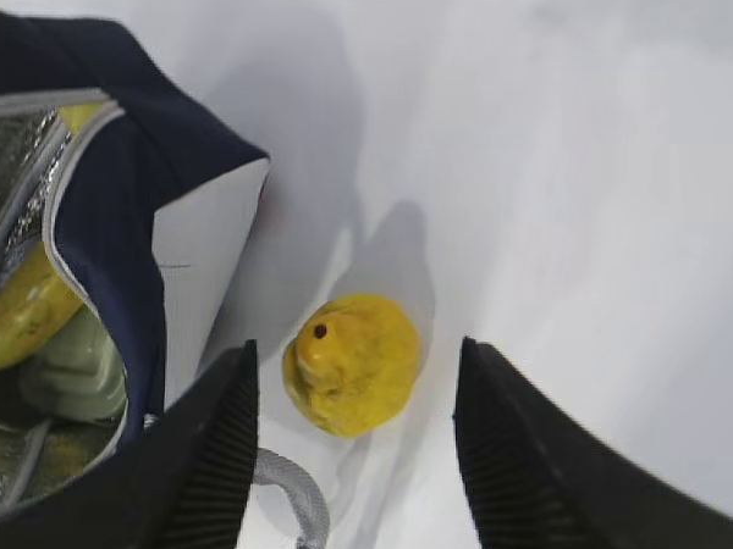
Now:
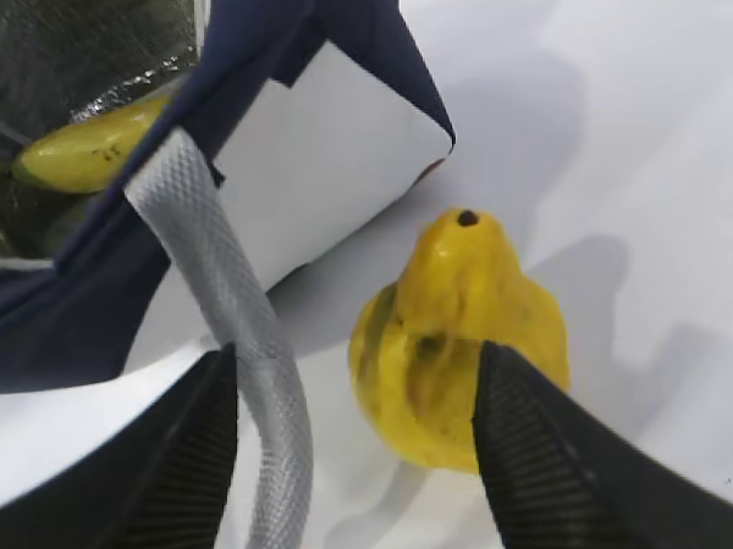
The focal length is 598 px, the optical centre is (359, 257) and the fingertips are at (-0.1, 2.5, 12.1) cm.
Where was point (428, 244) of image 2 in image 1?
[304, 352]
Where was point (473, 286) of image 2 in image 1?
[342, 361]
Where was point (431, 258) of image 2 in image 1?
[311, 359]
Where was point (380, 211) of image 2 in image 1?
[246, 236]
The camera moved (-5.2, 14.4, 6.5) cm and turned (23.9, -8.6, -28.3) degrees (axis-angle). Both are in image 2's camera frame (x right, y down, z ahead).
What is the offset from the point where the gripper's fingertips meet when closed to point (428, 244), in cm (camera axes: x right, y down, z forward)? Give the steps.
Match in image 1: (304, 352)
Lens distortion: small
With the camera's turn undone = (304, 352) rotated by (-23.9, 8.6, 28.3) degrees = (278, 607)
Parallax in y = 607 - 244 = 363 px
Pixels from centre = 607 - 257 = 350 px
Depth = (focal length · move down - pixels from centre · move ahead) / parallax = (598 · 14.4 - 350 · 6.5) / 363 = (8611.2 - 2275) / 363 = 6336.2 / 363 = 17.5 cm
Right of the camera = (x - centre x) · depth / focal length = (428 - 359) · 17.5 / 598 = 2.0 cm
Down from the camera = (y - centre y) · depth / focal length = (244 - 257) · 17.5 / 598 = -0.4 cm
From the fingertips = (right, down, depth) - fingertips = (2.0, -0.4, 17.5) - (-0.1, 2.5, 12.1) = (2.1, -2.9, 5.4) cm
If I closed now, would that point be between the fingertips? no
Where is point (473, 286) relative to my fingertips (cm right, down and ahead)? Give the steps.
Match in image 1: (342, 361)
Lens distortion: small
With the camera's turn undone = (342, 361) rotated by (-23.9, 8.6, 28.3) degrees = (310, 643)
Parallax in y = 643 - 286 = 357 px
Pixels from centre = 643 - 257 = 386 px
Depth = (focal length · move down - pixels from centre · move ahead) / parallax = (598 · 14.4 - 386 · 6.5) / 357 = (8611.2 - 2509) / 357 = 6102.2 / 357 = 17.1 cm
Right of the camera = (x - centre x) · depth / focal length = (473 - 359) · 17.1 / 598 = 3.3 cm
Down from the camera = (y - centre y) · depth / focal length = (286 - 257) · 17.1 / 598 = 0.8 cm
From the fingertips = (right, down, depth) - fingertips = (3.3, 0.8, 17.1) - (-0.1, 2.5, 12.1) = (3.4, -1.7, 5.0) cm
If I closed now, would that point be between the fingertips? no
